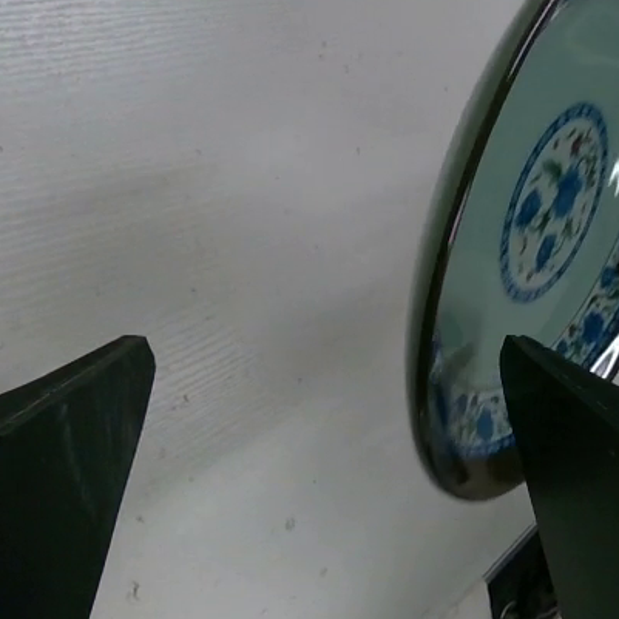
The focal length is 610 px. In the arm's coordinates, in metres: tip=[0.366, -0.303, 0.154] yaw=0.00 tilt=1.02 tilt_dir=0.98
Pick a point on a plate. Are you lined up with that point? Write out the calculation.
Plate: pixel (584, 142)
Spot straight below the gripper: (111, 297)
Error right in the picture: about 0.061 m
Error up in the picture: about 0.051 m
Picture right, in the arm's axes = (cos(yaw), sin(yaw)) = (cos(0.00), sin(0.00)) = (1.000, 0.000)
Picture up, in the arm's axes = (-sin(yaw), cos(yaw)) = (0.000, 1.000)
Move = error right * picture right + error up * picture up = 0.061 * (1.000, 0.000) + 0.051 * (0.000, 1.000) = (0.061, 0.051) m
New position = tip + move = (0.366, -0.303) + (0.061, 0.051) = (0.427, -0.252) m
Distance to move = sqrt(0.061^2 + 0.051^2) = 0.080 m
Lined up (within 0.02 m)? 0.080 >= 0.02, so no
